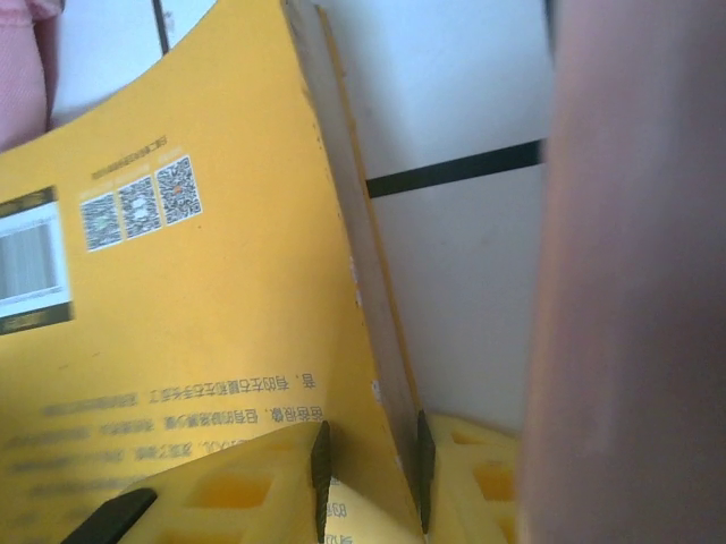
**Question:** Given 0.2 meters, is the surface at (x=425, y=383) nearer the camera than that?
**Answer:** yes

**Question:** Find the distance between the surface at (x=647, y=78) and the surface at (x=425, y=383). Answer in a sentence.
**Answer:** A string stretched from the surface at (x=647, y=78) to the surface at (x=425, y=383) would measure 6.4 centimeters.

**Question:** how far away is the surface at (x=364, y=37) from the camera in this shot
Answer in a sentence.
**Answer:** The estimated depth of the surface at (x=364, y=37) from the camera is 8.7 centimeters.

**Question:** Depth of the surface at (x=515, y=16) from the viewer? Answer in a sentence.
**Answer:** The camera is separated from the surface at (x=515, y=16) by 7.1 centimeters.

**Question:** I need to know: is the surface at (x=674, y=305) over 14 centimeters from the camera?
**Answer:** no

